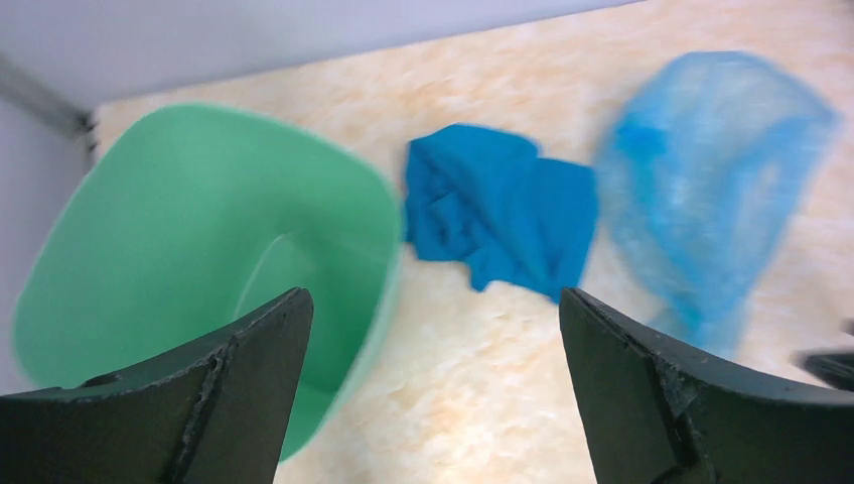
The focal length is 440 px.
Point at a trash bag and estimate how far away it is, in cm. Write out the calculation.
Location: (716, 140)
Endpoints: (648, 289), (753, 56)
Size in the image = sqrt((753 - 648)**2 + (289 - 56)**2) = 256 px
True size ~ 30.3 cm
Distance = focal length * true size / size in the image = 440 * 30.3 / 256 = 52.1 cm
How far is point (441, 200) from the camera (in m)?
0.500
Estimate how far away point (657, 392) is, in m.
0.083
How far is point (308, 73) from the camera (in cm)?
60.1
